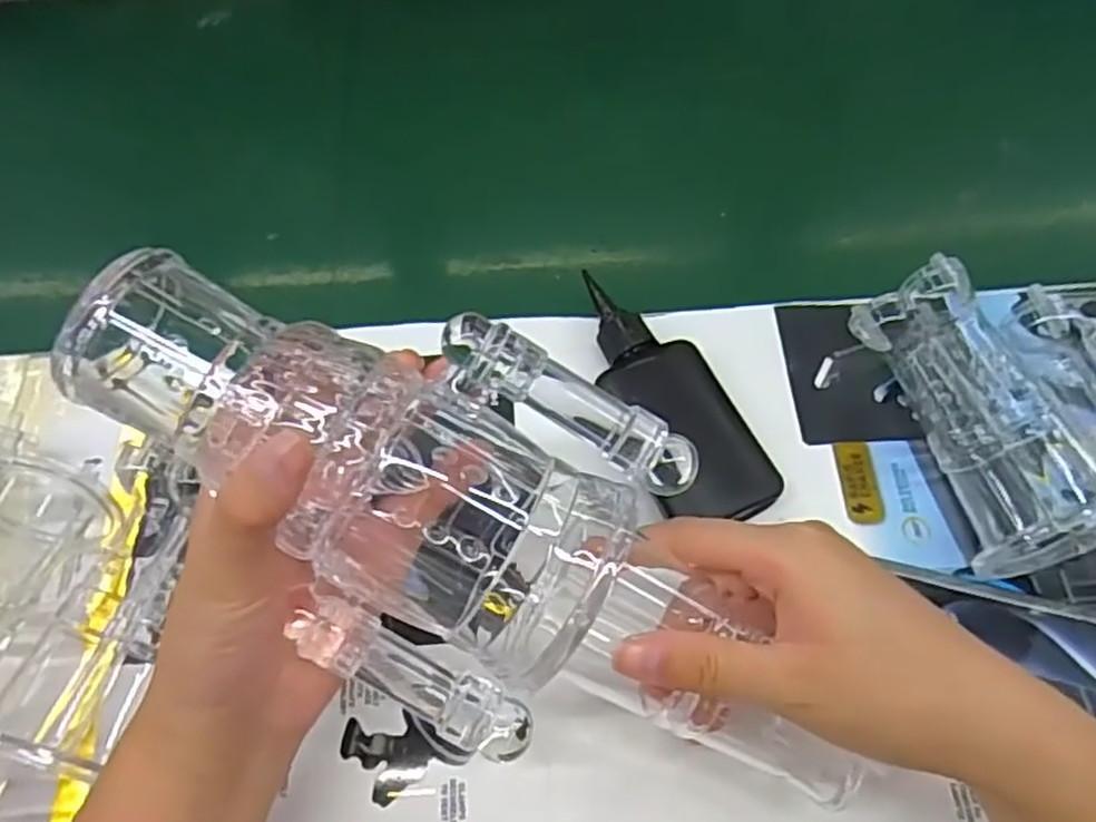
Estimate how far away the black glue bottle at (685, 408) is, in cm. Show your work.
Edges: (582, 270), (746, 519)
Real span ≈ 14.5 cm
Apparent span = √((746 - 582)² + (519 - 270)²) = 298 px
Focal length ≈ 770 px
Depth = focal length × real span / apparent span = 770 × 14.5 / 298 = 37.5 cm
